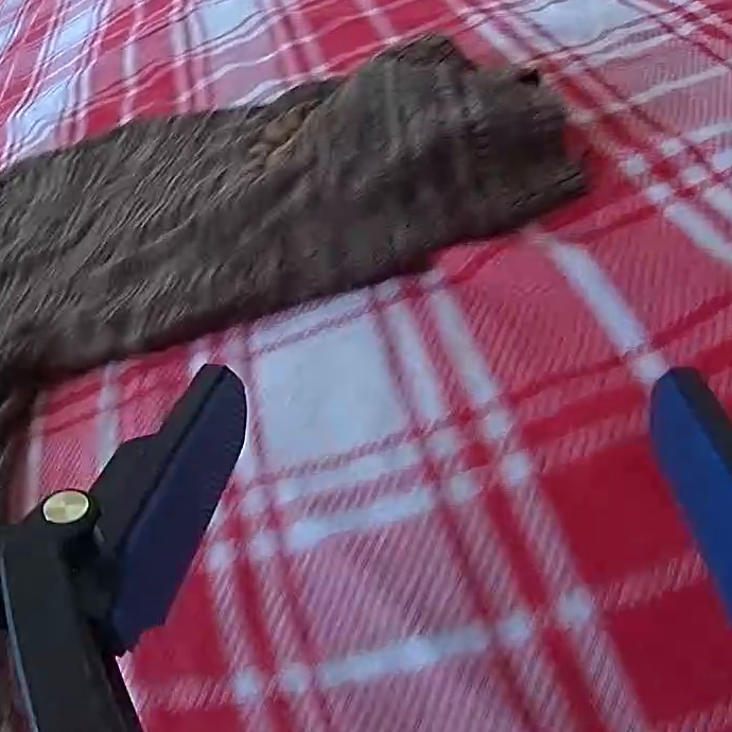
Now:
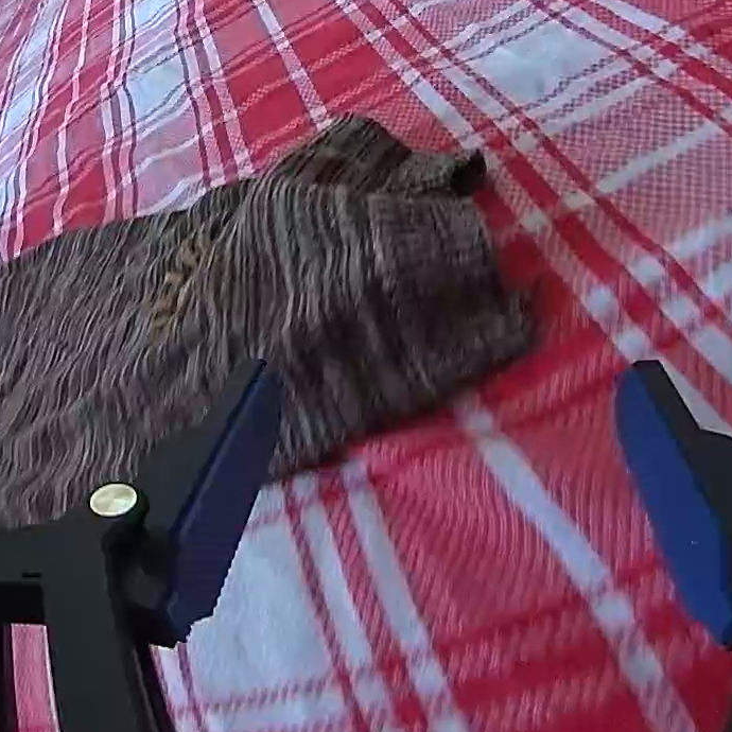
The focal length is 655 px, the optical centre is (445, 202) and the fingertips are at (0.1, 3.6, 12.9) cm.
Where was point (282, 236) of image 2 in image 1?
[391, 95]
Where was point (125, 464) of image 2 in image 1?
[216, 275]
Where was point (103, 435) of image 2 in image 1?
[191, 260]
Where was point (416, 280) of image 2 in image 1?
[503, 130]
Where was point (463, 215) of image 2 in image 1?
[537, 93]
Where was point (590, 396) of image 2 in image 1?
[628, 223]
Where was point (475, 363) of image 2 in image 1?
[542, 195]
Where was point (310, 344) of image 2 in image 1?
[411, 169]
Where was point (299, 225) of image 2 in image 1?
[406, 88]
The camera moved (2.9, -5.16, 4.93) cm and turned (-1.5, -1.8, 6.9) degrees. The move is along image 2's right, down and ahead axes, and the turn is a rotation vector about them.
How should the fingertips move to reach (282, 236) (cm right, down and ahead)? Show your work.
Match in image 1: (391, 95)
Lens distortion: small
Without the rotation = (391, 95) rotated by (1.5, 1.8, -6.9) degrees = (398, 84)
Disparity in y = 84 − 236 = -152 px
Pixels from centre = 84 − 202 = -118 px
Depth = (focal length × move down − pixels from centre × move ahead) ÷ disparity = (655 × (-5.16) − (-118) × 4.93) ÷ (-152) = (-3379.8 − (-581.74)) ÷ (-152) = -2798.06 ÷ (-152) = 18.4 cm
Right of the camera = (x − centre x) × depth ÷ focal length = (282 − 445) × 18.4 ÷ 655 = -4.6 cm
Down from the camera = (y − centre y) × depth ÷ focal length = (236 − 202) × 18.4 ÷ 655 = 1.0 cm
From the fingertips = (right, down, depth) − fingertips = (-4.6, 1.0, 18.4) − (0.1, 3.6, 12.9) = (-4.7, -2.6, 5.5) cm
Between the fingers? no
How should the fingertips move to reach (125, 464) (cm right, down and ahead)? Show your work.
Match in image 1: (216, 275)
Lens distortion: too large to triangulate
Depth by eye ≈ 17.6 cm
Right of the camera ≈ -10.0 cm
Down from the camera ≈ 8.2 cm
From the fingertips = (right, down, depth) − fingertips = (-10.0, 8.2, 17.6) − (0.1, 3.6, 12.9) = (-10.1, 4.6, 4.7) cm
Between the fingers? no
